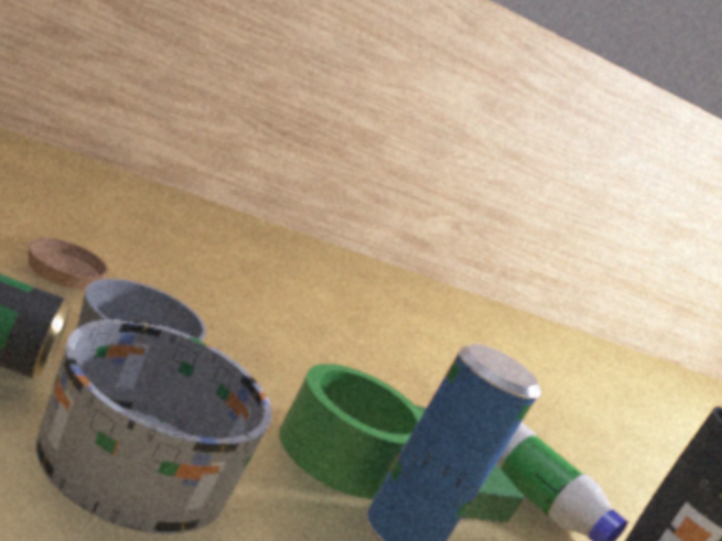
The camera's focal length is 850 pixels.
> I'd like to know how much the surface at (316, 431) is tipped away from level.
90°
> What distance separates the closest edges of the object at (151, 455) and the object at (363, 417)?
6 cm
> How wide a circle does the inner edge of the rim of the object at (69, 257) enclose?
6 cm
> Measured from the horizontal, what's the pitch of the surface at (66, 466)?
88°
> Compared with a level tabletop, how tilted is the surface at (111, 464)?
88°
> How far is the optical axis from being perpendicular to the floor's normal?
16°
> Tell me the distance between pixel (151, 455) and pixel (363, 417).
25 cm
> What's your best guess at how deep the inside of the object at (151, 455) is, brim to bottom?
6 cm
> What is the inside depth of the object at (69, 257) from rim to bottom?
1 cm
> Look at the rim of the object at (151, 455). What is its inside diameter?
11 cm
